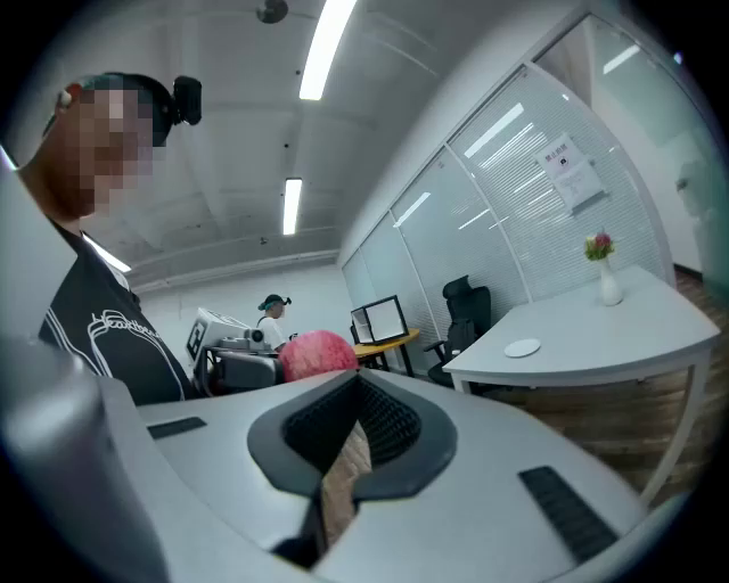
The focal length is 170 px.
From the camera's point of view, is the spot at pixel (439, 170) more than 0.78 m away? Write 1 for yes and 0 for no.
1
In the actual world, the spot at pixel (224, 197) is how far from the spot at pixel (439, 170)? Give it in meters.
~3.388 m
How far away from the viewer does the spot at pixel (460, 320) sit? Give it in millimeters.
~1438 mm
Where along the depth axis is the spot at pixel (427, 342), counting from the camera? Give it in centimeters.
~216.9 cm
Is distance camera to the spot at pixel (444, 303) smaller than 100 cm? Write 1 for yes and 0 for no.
0
